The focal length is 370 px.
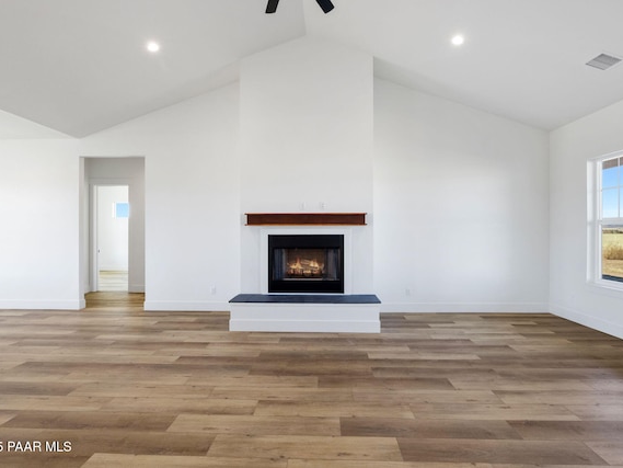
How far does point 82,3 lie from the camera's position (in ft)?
10.8

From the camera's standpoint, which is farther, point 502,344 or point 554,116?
point 554,116

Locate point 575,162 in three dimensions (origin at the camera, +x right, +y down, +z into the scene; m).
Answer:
(3.56, -0.96, 4.97)

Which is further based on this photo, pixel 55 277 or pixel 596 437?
pixel 55 277

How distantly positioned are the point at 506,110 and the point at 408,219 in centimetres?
206

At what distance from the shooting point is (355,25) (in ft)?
14.3

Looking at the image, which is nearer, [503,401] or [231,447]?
[231,447]

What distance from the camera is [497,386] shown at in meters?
2.87

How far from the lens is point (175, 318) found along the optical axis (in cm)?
520

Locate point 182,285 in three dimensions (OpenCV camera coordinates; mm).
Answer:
(-1997, 796, 5724)

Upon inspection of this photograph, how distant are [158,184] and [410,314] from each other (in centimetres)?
432

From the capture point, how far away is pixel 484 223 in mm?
5581

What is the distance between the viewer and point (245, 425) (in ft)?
7.51

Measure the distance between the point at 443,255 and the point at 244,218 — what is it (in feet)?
9.93

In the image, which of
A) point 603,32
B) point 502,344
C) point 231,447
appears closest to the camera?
point 231,447

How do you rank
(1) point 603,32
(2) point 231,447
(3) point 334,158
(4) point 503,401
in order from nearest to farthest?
(2) point 231,447, (4) point 503,401, (1) point 603,32, (3) point 334,158

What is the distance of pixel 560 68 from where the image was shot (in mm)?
3907

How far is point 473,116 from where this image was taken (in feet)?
18.4

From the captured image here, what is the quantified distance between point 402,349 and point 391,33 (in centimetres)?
357

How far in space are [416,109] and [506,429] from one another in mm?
4609

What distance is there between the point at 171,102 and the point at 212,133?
2.47ft

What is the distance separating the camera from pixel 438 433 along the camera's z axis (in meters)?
2.20

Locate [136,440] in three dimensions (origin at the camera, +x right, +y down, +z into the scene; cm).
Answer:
(-101, 119, 214)
